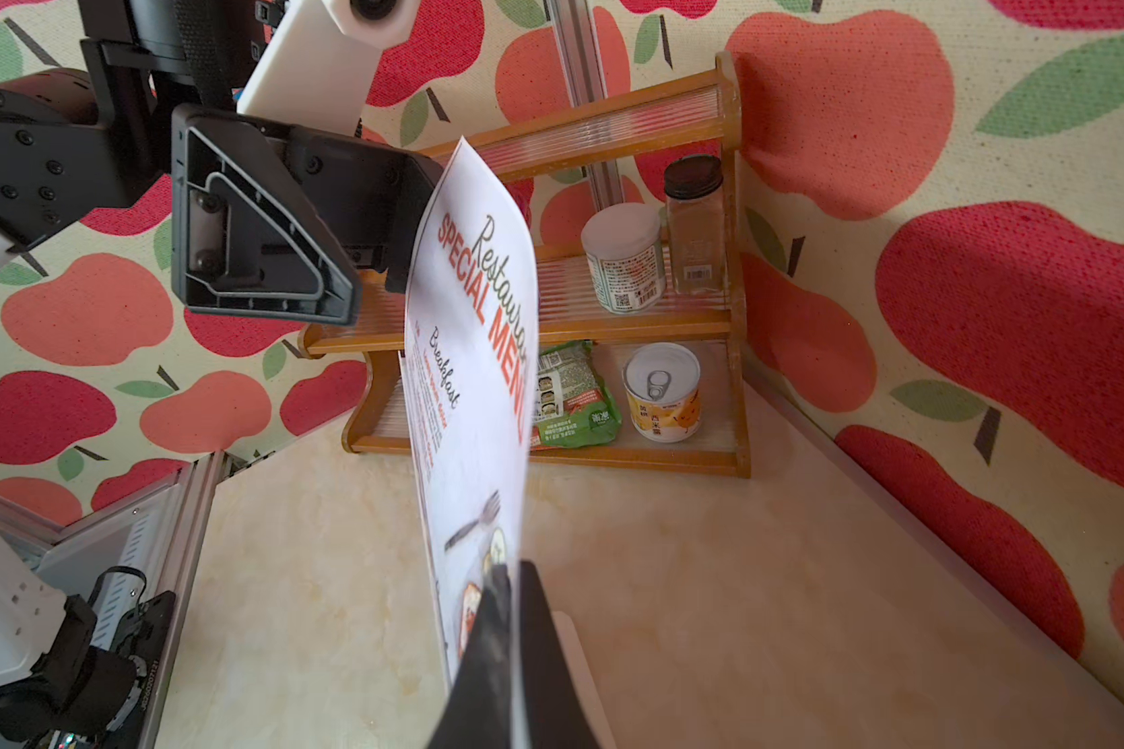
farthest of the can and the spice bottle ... the can
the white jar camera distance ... 37.9cm
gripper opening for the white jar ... 6.1cm
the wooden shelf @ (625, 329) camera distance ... 40.3cm
